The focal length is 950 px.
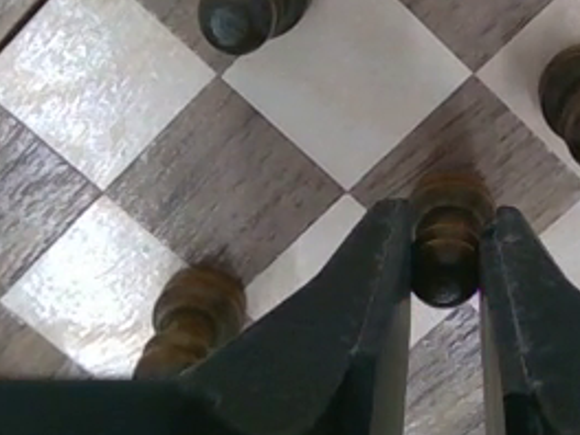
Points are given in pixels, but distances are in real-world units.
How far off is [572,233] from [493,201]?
0.053 ft

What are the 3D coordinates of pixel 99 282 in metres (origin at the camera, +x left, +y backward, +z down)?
(0.033, -0.182, 0.011)

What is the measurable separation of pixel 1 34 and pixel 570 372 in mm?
121

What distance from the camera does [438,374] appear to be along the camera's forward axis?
0.588ft

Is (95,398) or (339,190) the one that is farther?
(339,190)

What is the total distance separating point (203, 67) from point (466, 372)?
0.074 m

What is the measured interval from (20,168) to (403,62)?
0.228 feet

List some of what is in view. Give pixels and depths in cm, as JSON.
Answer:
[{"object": "dark chessman", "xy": [447, 220], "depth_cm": 14.8}]

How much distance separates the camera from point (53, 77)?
16.8cm

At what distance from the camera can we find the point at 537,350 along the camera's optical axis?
0.085 metres

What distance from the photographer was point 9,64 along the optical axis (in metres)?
0.168

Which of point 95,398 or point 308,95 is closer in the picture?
point 95,398

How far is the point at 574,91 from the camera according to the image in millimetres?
142

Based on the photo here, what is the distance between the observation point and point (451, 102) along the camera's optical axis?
158 mm

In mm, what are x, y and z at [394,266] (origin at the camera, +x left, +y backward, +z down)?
(-13, -115, 6)

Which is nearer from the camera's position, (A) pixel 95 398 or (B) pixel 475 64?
(A) pixel 95 398

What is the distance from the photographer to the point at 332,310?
0.100 meters

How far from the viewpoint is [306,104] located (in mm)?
162
